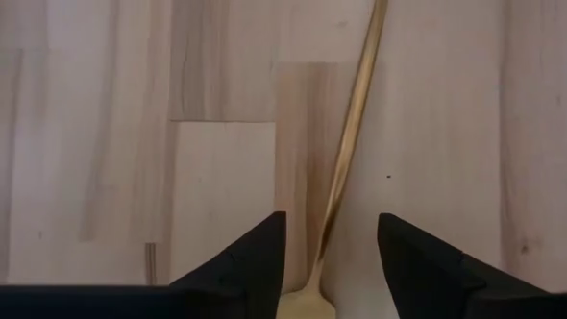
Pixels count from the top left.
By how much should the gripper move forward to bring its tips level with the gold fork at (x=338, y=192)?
22 millimetres.
